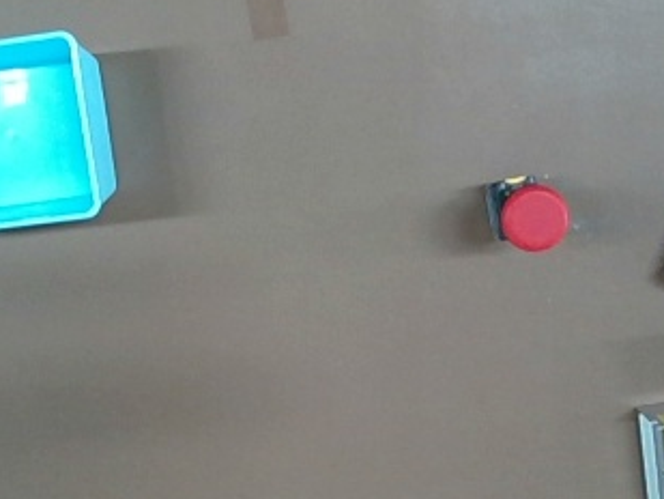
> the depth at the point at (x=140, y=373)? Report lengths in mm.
I'd say 572 mm.
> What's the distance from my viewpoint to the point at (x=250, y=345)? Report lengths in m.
Looks like 0.569 m.
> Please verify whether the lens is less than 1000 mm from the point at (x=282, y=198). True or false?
True
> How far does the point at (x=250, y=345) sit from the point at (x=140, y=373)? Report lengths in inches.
Straight line: 3.1 in.
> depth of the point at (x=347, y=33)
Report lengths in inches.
That's 21.1 in.
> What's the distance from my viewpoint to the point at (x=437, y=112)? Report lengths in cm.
Its depth is about 54.5 cm.
